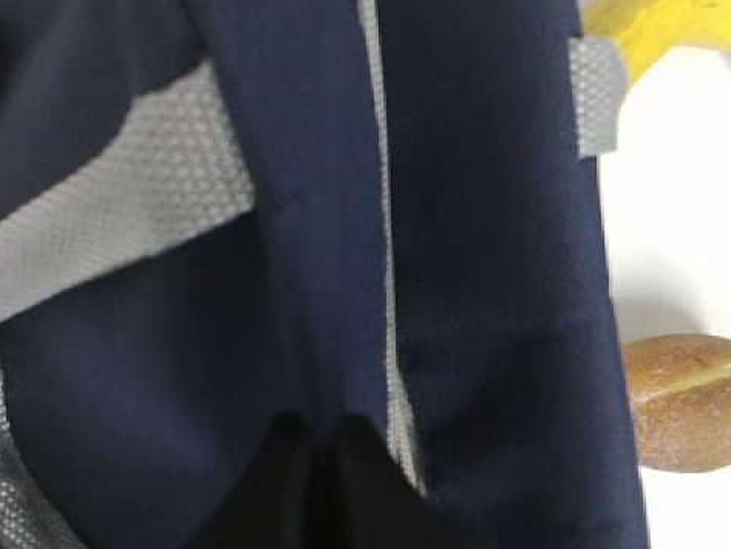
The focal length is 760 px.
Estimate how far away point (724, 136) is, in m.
0.414
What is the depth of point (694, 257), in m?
0.423
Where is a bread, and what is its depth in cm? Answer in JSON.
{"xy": [702, 399], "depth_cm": 37.5}
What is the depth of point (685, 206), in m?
0.415
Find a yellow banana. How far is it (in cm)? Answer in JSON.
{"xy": [688, 5], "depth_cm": 37.4}
